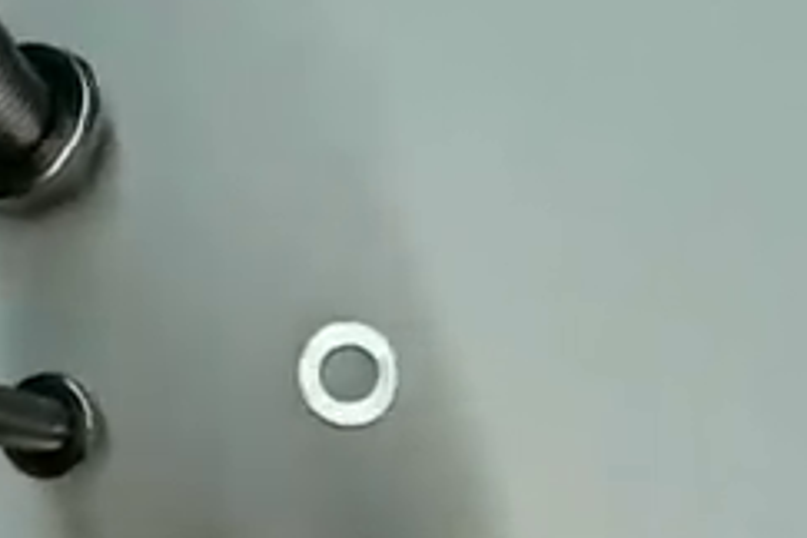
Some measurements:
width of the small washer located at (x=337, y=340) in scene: 1.9 centimeters
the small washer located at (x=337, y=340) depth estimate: 13.3 centimeters
